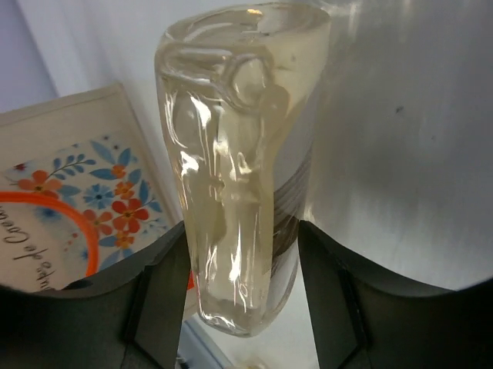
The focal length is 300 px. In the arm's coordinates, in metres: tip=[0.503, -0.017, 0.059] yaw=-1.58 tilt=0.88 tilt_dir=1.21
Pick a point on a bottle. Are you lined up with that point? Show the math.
Bottle: at (239, 68)
Going straight down, the gripper lands at: (315, 185)
Gap right in the image ≈ 0.015 m, after correcting for the viewing angle (in raw pixels, the point is left of the landing spot)
Gap up in the image ≈ 0.080 m
Image right, in the arm's axes = (cos(yaw), sin(yaw)) = (cos(-1.58), sin(-1.58)) = (-0.009, -1.000)
Image up, in the arm's axes = (-sin(yaw), cos(yaw)) = (1.000, -0.009)
Move = gap right * image right + gap up * image up = 0.015 * (-0.009, -1.000) + 0.080 * (1.000, -0.009) = (0.080, -0.016) m
New position = tip + move = (0.503, -0.017) + (0.080, -0.016) = (0.583, -0.033) m
Distance to move = sqrt(0.080^2 + (-0.016)^2) = 0.082 m
Lined up (within 0.02 m)? 0.082 >= 0.02, so no
